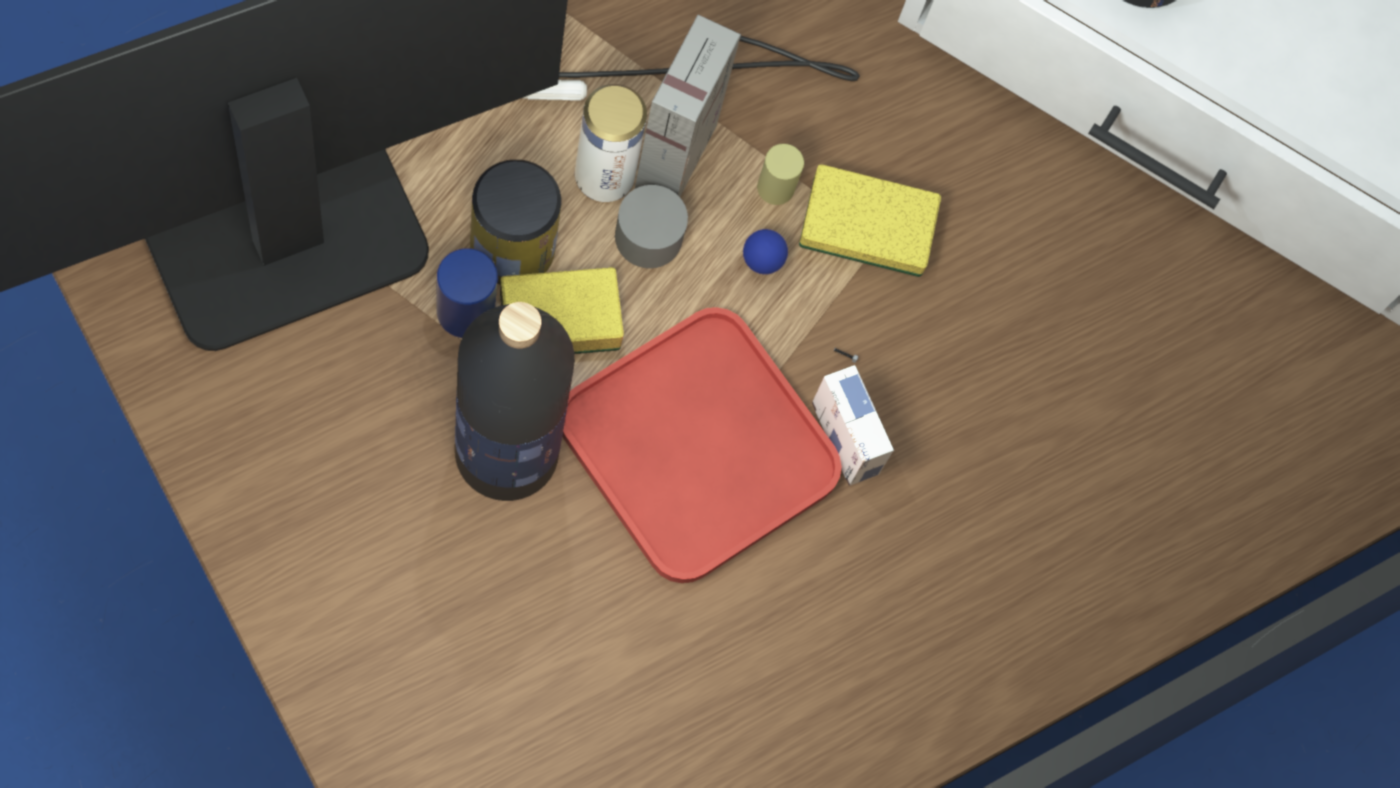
### Distance of the tray @ (x=699, y=444) from camera < 3 m?
Yes.

### dist the bottle @ (x=512, y=400) to the tray @ (x=699, y=444)? No need to be exact. Tell me briefly.
I get 0.3 m.

### distance camera the point at (x=78, y=42)
No need to be exact. Tell me briefly.
I'd estimate 2.8 m.

### Which has the larger depth value, the cylinder @ (x=780, y=174) or the bottle @ (x=512, y=400)? Tell me briefly.
The farther one is the cylinder.

### depth of the point at (x=438, y=691)
No need to be exact. Tell me briefly.
Roughly 2.0 m from the viewpoint.

### So how far away from us is the point at (x=558, y=99) in this picture? No need to be exact. Tell me briefly.
About 2.1 m.

